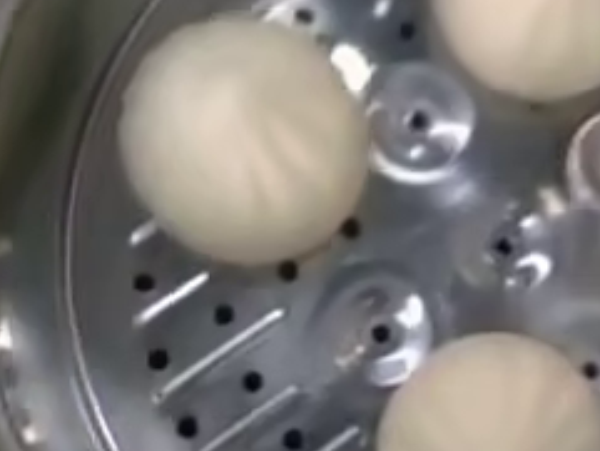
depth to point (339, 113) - 0.254 m
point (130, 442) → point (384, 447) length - 0.083 m
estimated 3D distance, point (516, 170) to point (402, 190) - 0.039 m
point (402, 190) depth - 0.279 m
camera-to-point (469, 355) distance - 0.224 m
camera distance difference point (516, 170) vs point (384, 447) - 0.045 m
